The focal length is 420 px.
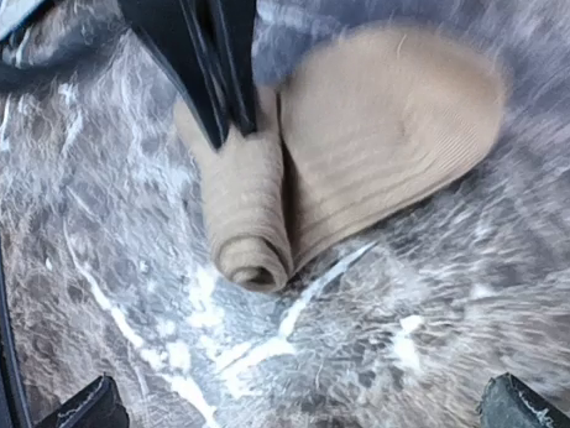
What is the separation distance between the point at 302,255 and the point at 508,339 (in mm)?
76

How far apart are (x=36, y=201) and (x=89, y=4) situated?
21.8cm

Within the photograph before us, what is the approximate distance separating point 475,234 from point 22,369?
0.221 metres

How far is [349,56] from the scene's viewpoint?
0.161m

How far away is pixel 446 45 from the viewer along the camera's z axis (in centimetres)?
14.5

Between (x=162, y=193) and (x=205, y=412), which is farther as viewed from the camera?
(x=162, y=193)

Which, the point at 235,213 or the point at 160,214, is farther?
the point at 160,214

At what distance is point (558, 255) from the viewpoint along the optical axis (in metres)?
0.119

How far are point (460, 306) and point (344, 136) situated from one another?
73mm

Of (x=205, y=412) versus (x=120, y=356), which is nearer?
(x=205, y=412)

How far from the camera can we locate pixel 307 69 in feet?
0.557

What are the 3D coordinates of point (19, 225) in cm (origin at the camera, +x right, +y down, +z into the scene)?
(-16.8, 0.9, 23.2)

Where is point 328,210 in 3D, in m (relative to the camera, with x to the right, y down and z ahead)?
(0.015, -0.001, 0.148)

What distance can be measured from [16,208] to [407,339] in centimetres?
24.6

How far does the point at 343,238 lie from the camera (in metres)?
0.147

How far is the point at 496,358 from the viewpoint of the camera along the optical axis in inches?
4.52

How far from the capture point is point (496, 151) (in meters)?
0.142

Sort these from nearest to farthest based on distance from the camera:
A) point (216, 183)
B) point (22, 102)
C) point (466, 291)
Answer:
point (466, 291) < point (216, 183) < point (22, 102)

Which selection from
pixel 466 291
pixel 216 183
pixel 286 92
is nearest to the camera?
pixel 466 291

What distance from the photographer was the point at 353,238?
150 millimetres

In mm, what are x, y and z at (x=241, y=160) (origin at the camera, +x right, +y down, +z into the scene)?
(-16, -19, 151)

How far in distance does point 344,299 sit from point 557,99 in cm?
11.4

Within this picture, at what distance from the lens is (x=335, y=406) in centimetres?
12.8
